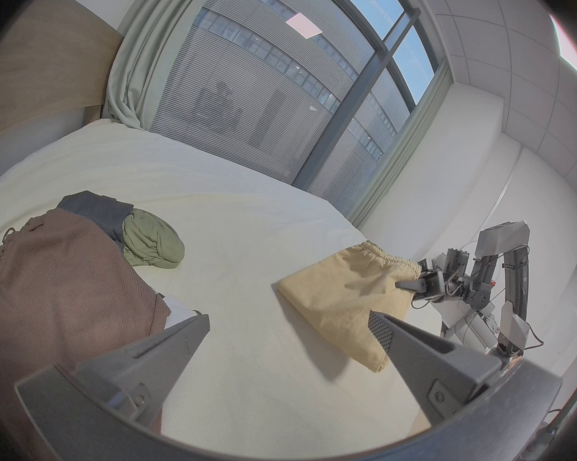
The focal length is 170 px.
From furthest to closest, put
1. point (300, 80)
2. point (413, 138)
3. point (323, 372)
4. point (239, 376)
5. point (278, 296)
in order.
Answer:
point (413, 138), point (300, 80), point (278, 296), point (323, 372), point (239, 376)

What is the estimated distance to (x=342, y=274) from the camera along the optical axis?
37.3cm

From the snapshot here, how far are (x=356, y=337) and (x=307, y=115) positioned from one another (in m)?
1.525

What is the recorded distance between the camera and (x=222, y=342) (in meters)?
0.213

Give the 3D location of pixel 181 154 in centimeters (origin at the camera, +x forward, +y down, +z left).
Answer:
(69.8, -36.9, 51.3)

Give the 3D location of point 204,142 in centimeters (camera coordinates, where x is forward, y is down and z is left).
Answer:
(103.9, -62.2, 58.3)

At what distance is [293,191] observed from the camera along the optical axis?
1.253m

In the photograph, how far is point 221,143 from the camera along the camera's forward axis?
3.624 ft

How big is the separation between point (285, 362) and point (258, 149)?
1370mm

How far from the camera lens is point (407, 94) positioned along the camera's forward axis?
4.509ft

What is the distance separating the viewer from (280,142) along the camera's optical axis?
4.329 feet

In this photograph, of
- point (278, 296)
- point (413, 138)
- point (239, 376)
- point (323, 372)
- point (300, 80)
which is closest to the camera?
point (239, 376)

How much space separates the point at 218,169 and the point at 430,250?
8.652 feet

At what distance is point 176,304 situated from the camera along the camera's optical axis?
0.212m

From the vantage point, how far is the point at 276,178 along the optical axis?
1522mm

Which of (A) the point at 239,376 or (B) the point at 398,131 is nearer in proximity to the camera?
(A) the point at 239,376

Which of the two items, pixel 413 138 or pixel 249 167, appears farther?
pixel 413 138

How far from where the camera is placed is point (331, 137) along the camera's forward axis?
1.367 m

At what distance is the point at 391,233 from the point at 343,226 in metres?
1.144

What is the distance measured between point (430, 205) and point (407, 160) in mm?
625

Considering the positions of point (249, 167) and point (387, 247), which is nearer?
point (249, 167)

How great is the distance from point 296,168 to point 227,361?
157.3 cm

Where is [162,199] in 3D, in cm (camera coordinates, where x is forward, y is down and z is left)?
(36.9, -7.9, 32.0)
